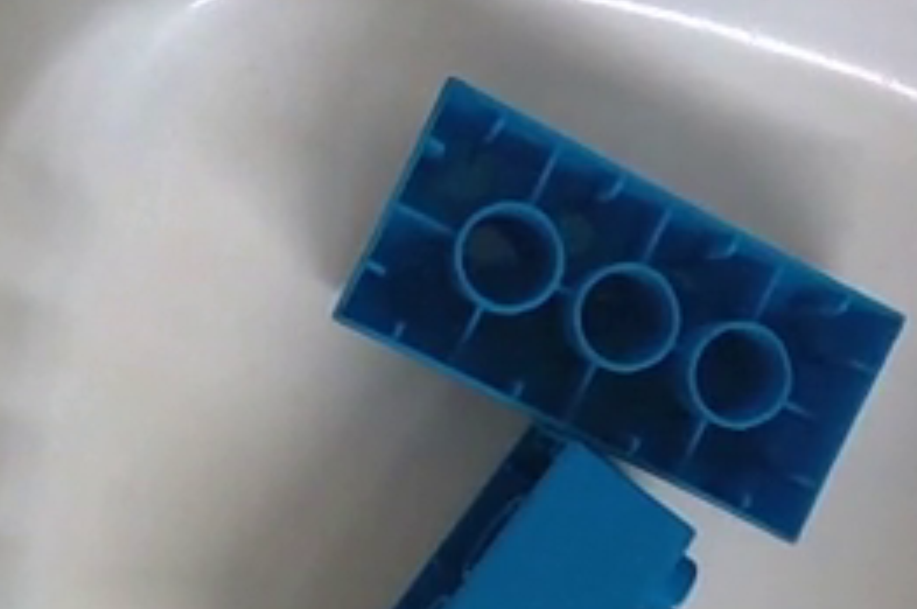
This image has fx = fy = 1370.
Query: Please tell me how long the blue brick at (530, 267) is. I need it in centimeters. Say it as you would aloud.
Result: six centimetres
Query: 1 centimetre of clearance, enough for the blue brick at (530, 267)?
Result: no
